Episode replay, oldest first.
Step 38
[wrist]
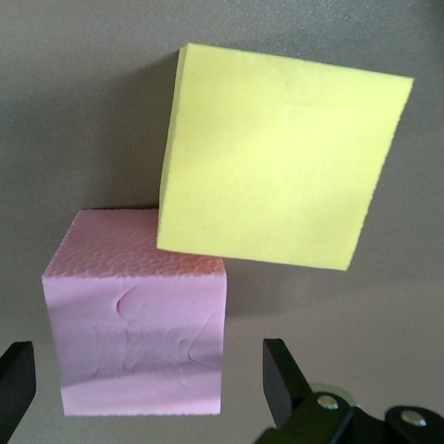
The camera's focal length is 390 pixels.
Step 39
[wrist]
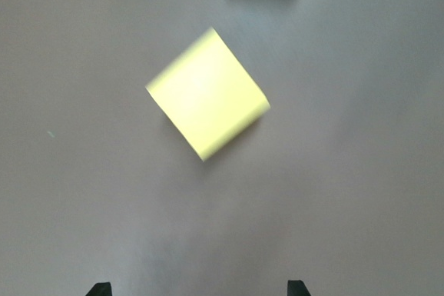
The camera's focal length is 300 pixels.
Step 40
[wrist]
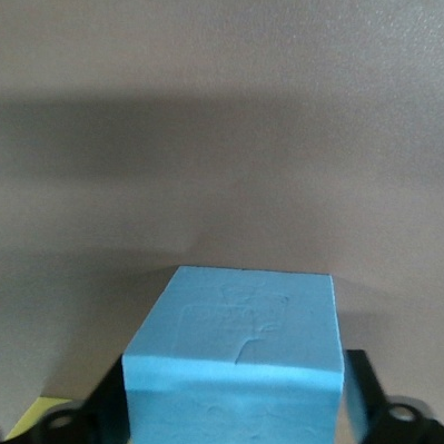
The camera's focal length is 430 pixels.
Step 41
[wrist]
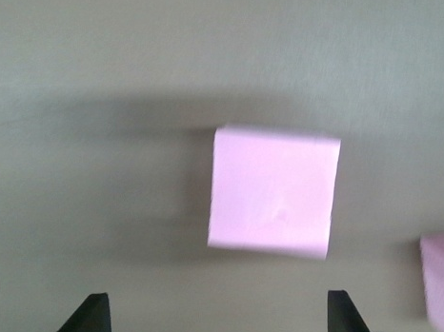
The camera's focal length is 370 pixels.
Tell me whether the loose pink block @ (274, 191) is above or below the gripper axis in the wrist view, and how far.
up 4.2cm
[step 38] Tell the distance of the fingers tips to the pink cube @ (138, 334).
3.6cm
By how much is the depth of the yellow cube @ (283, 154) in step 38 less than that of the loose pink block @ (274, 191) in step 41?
8.3cm
